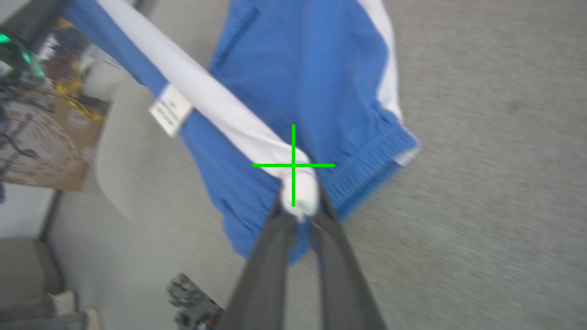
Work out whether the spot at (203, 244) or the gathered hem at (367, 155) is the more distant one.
the spot at (203, 244)

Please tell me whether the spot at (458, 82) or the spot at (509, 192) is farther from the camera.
the spot at (458, 82)

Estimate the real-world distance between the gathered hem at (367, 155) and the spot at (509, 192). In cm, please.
around 7.8 cm

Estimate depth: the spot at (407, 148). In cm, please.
around 12.3 cm

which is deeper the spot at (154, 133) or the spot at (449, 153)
the spot at (154, 133)

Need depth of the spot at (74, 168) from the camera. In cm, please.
around 131.1 cm

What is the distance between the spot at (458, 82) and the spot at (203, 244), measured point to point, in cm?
around 25.9 cm

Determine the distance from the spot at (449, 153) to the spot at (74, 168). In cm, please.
around 182.8 cm

